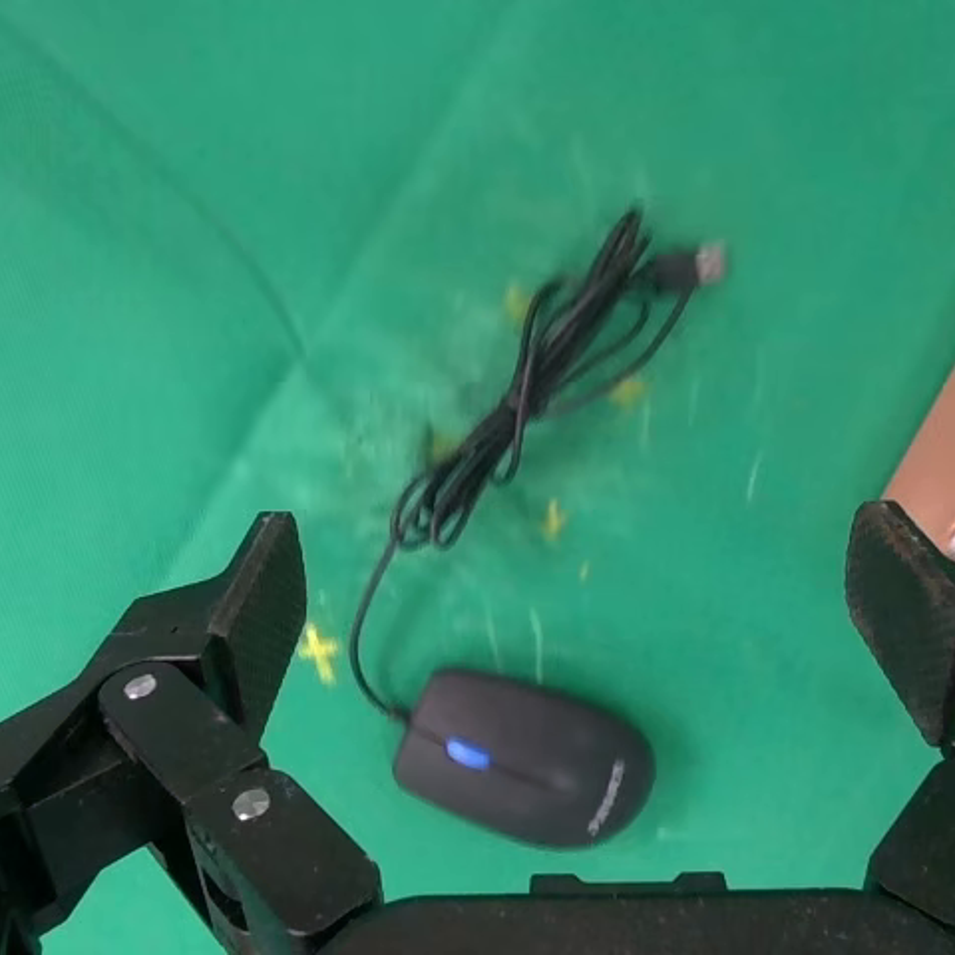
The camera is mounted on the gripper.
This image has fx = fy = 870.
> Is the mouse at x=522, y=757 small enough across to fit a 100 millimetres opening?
yes
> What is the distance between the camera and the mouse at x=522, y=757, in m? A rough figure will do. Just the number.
0.33
